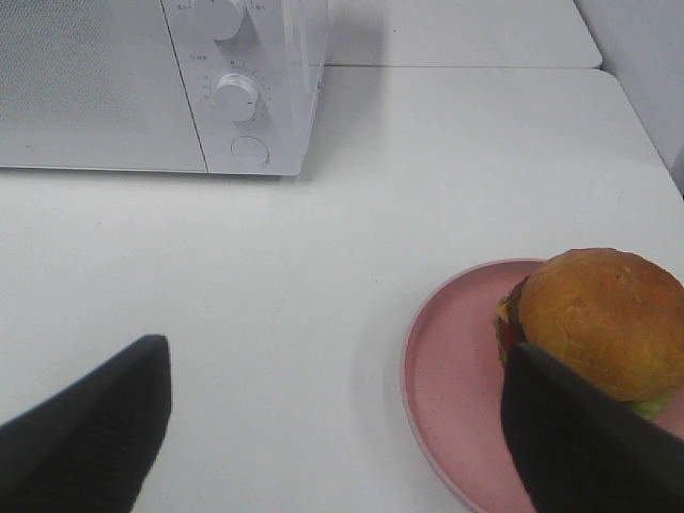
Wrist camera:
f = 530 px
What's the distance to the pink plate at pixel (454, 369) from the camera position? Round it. 37 cm
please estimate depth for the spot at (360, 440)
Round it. 35 cm
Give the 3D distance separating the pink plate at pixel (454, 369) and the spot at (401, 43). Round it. 50 cm
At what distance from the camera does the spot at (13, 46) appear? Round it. 44 cm
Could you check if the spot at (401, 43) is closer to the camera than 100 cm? Yes
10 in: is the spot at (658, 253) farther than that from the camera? Yes
